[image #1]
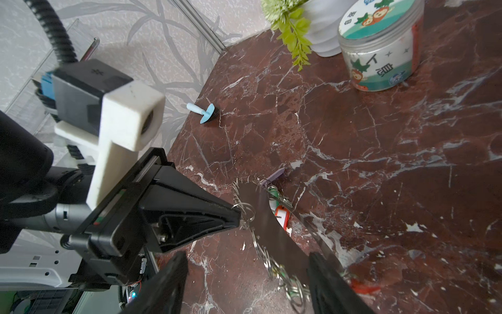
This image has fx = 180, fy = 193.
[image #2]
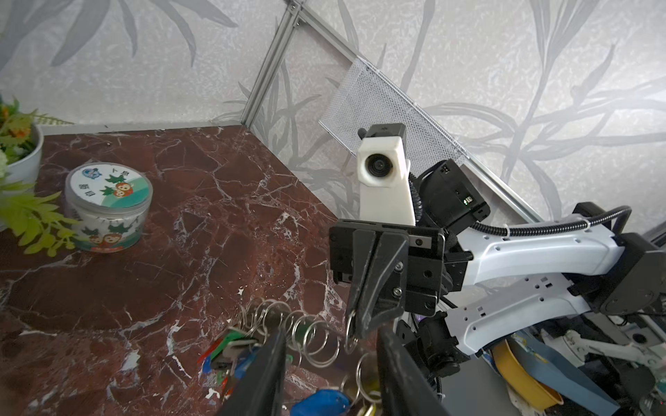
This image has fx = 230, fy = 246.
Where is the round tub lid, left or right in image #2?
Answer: left
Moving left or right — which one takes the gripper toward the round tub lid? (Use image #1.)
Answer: right
